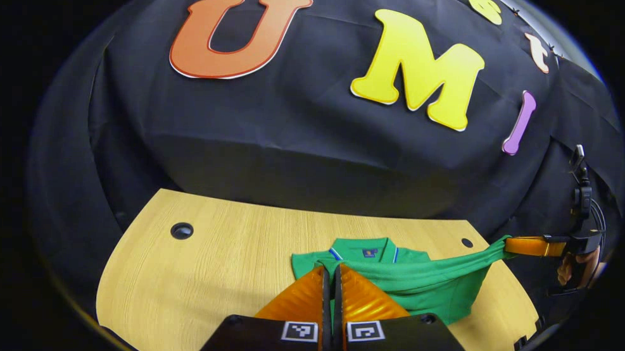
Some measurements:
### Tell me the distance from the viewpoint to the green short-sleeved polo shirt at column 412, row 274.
about 6.4 in

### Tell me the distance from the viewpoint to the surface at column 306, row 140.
about 16.4 in

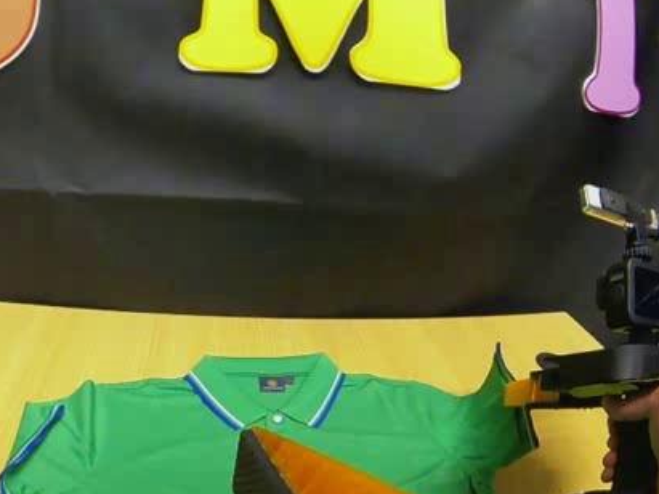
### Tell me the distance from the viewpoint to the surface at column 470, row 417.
about 18.6 in

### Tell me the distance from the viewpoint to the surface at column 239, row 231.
about 23.6 in

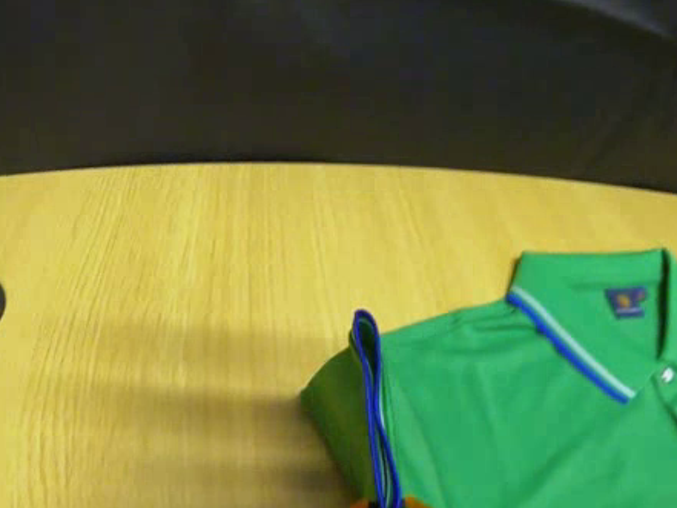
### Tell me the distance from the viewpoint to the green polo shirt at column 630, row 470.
about 7.3 in

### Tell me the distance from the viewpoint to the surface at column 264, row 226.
about 11.8 in

